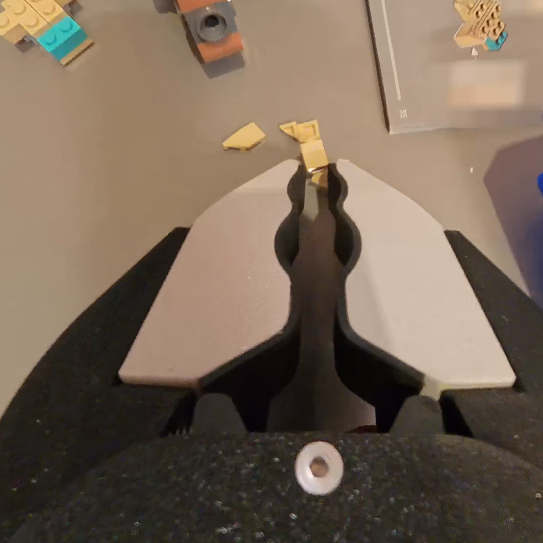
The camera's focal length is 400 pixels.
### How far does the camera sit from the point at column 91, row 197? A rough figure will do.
About 16 centimeters.

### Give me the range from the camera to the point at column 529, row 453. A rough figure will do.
The point at column 529, row 453 sits about 6 centimeters away.

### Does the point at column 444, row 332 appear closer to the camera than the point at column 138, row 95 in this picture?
Yes

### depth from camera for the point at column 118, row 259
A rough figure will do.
About 16 centimeters.

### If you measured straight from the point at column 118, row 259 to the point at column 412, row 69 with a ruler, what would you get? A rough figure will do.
That's roughly 14 centimeters.

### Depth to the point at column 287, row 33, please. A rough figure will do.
16 centimeters, roughly.

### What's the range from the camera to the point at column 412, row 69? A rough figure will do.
15 centimeters from the camera.

